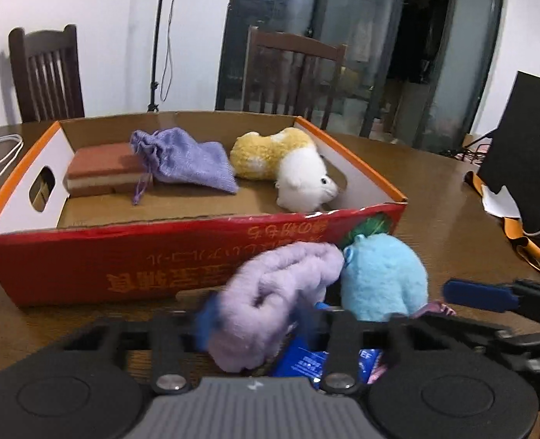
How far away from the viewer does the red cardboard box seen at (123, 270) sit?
159 millimetres.
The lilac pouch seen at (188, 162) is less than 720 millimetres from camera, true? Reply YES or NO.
YES.
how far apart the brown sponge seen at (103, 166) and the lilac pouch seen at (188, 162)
93 millimetres.
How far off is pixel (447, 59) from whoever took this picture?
1783 millimetres.
